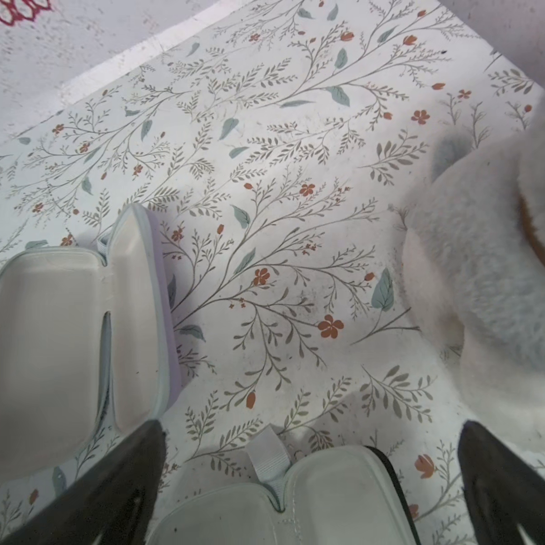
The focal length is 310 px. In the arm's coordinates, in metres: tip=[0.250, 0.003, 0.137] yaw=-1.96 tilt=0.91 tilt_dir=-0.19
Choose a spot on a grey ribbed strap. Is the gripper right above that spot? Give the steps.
Grey ribbed strap: at (265, 449)
Where the gripper would land: (359, 427)
Error right in the image ≈ -0.066 m
Error up in the image ≈ -0.014 m
Image right, in the arm's axes = (cos(yaw), sin(yaw)) = (cos(-1.96), sin(-1.96)) = (-0.379, -0.925)
Image up, in the arm's axes = (-sin(yaw), cos(yaw)) = (0.925, -0.379)
Move = error right × image right + error up × image up = -0.066 × (-0.379, -0.925) + (-0.014) × (0.925, -0.379) = (0.012, 0.066) m
Target = tip + move = (0.250, 0.003) + (0.012, 0.066) = (0.262, 0.069) m
Distance to move = √(0.012² + 0.066²) = 0.067 m
Lined up (within 0.02 m)? 0.067 ≥ 0.02, so no
